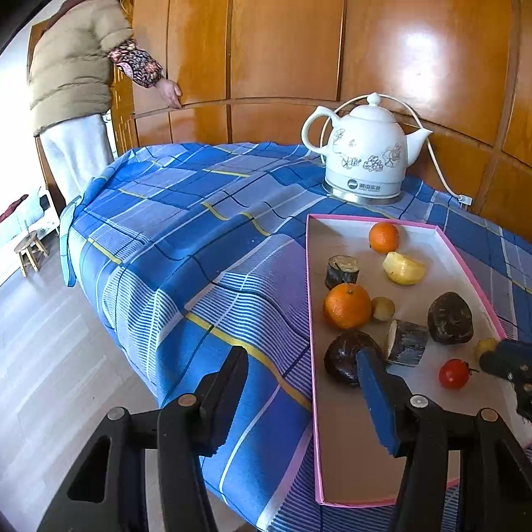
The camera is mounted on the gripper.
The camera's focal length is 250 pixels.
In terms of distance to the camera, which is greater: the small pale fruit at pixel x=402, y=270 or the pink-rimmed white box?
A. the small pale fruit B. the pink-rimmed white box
A.

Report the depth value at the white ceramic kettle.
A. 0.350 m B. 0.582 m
A.

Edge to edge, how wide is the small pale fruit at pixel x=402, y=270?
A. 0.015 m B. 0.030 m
B.

